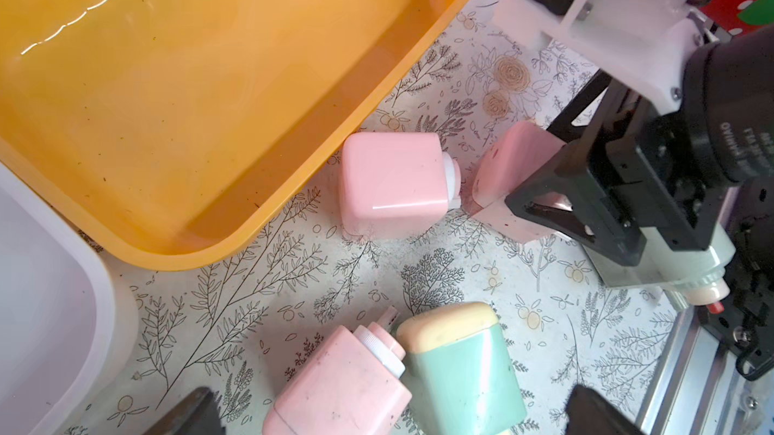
the shallow white plastic tray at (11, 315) left/right of gripper = left
axial distance tip to the shallow white plastic tray = 11 centimetres
